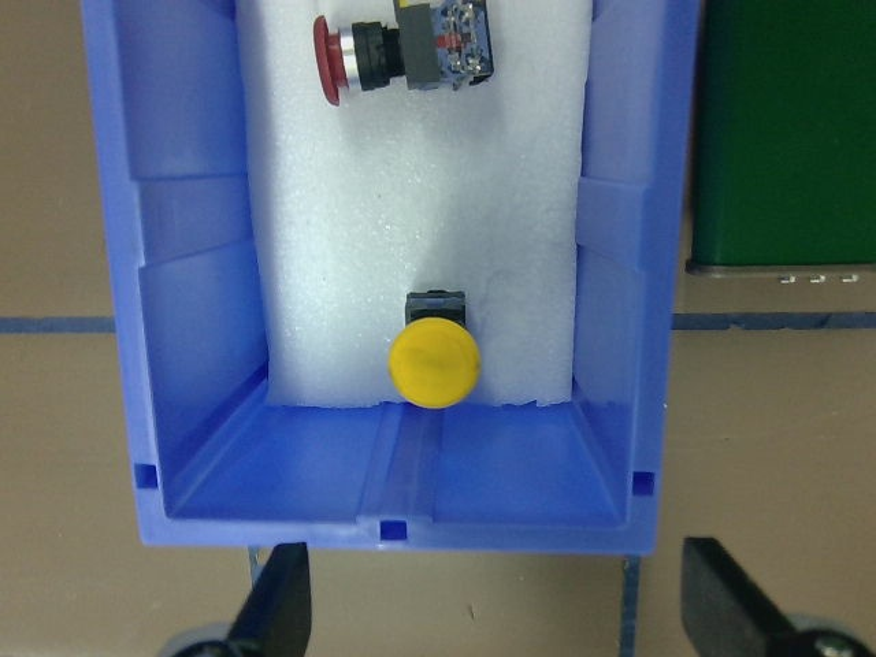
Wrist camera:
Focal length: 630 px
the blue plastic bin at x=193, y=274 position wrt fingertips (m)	0.118 left, 0.069 up, 0.114 forward
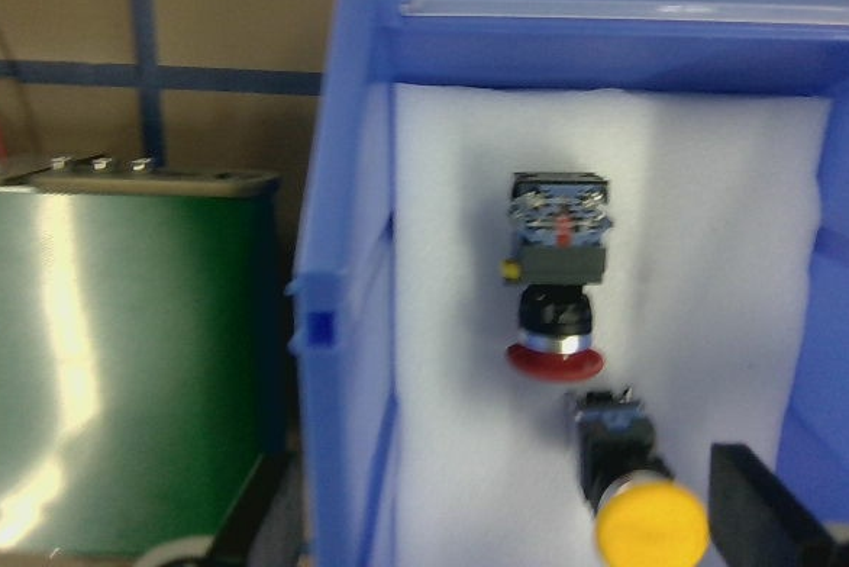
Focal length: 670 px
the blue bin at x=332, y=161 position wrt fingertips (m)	0.044 left, 0.070 up, 0.033 forward
